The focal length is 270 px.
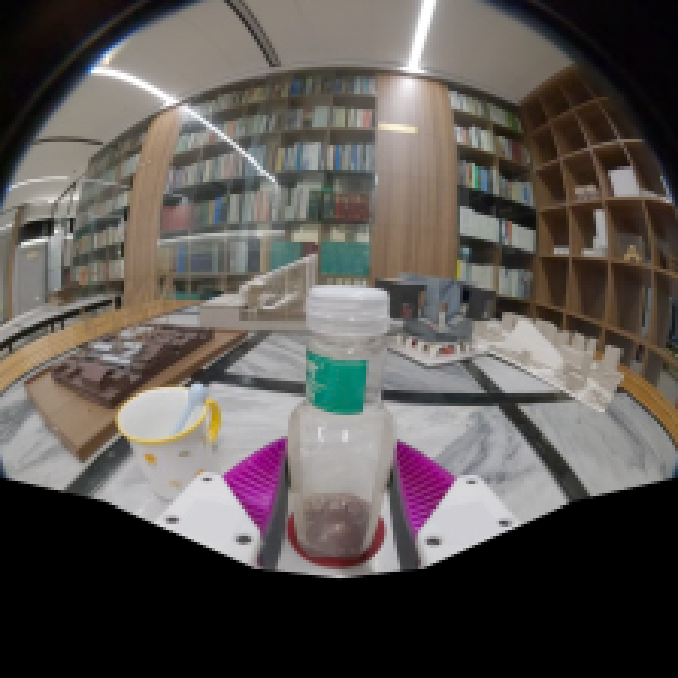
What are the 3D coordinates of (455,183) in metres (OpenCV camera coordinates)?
(1.037, -1.387, 1.898)

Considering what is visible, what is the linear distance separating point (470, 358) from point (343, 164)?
6.783ft

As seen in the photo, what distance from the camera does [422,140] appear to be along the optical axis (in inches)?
71.81

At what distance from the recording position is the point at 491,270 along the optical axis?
82.78 inches

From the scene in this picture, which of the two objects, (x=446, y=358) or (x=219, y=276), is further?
(x=219, y=276)

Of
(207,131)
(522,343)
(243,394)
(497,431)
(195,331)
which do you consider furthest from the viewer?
(207,131)

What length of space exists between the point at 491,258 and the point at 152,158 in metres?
4.115

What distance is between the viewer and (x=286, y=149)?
1963 mm

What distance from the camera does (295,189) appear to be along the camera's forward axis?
82.31 inches

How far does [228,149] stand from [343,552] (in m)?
3.003

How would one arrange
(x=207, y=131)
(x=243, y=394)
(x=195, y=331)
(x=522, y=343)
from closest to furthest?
(x=243, y=394) < (x=195, y=331) < (x=522, y=343) < (x=207, y=131)

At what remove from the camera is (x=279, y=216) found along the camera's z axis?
7.151 feet

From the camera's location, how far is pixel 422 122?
176.6 cm

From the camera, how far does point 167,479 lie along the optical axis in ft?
0.570

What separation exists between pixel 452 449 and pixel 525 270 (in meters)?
2.648

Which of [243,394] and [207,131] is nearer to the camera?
[243,394]

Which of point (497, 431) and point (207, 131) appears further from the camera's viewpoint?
point (207, 131)

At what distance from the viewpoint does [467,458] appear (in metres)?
0.289

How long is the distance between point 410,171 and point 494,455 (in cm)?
233.7

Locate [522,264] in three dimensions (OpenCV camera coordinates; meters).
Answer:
(2.001, -0.805, 2.305)

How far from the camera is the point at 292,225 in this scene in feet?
7.218

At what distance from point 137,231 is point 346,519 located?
355.7cm

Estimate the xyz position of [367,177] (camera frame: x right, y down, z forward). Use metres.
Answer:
(0.252, -1.435, 2.037)
